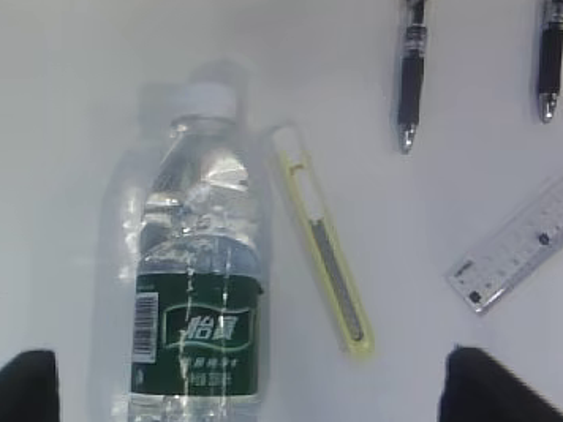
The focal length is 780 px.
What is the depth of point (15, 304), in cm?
39.3
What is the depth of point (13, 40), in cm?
41.5
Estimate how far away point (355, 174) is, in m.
0.424
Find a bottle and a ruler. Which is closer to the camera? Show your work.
Bottle: pixel (195, 369), depth: about 34.2 cm
Ruler: pixel (491, 269), depth: about 42.4 cm
Comparison: 34.2 < 42.4
Answer: bottle
